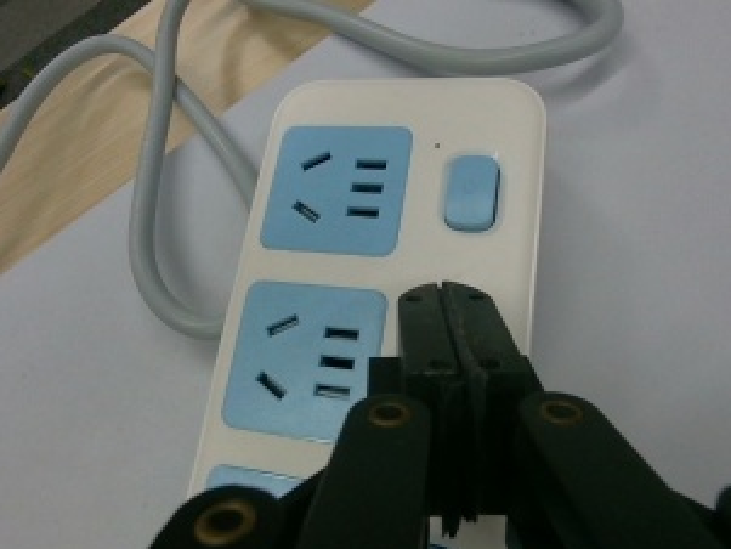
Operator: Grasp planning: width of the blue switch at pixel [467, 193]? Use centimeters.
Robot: 1.2 cm
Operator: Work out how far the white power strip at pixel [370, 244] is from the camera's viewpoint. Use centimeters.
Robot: Roughly 12.2 cm from the viewpoint.
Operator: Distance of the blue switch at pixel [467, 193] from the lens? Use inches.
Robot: 4.7 in from the camera.
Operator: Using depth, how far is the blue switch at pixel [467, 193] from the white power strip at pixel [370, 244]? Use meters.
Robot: roughly 0.025 m
